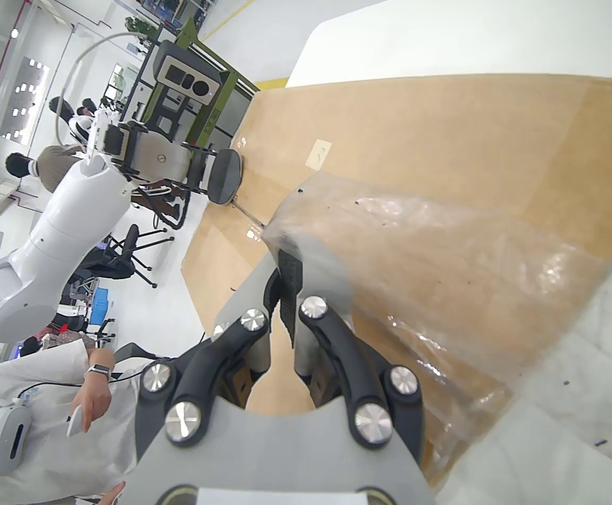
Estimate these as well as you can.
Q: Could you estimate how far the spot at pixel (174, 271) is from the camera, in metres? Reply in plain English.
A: Looking through the camera, the spot at pixel (174, 271) is about 2.332 metres away.
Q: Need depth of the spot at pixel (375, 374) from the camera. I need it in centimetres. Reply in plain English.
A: In camera coordinates, the spot at pixel (375, 374) has a depth of 7.0 centimetres.
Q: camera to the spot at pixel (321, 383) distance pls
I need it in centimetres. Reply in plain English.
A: Along the camera's viewing axis, the spot at pixel (321, 383) is 8.4 centimetres out.
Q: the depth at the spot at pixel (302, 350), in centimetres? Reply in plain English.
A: The camera sees the spot at pixel (302, 350) at a depth of 8.8 centimetres.
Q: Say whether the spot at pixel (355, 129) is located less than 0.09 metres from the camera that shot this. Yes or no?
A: No.
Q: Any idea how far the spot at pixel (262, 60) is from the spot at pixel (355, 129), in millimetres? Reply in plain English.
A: Measured point to point, the spot at pixel (262, 60) and the spot at pixel (355, 129) are 2563 millimetres apart.
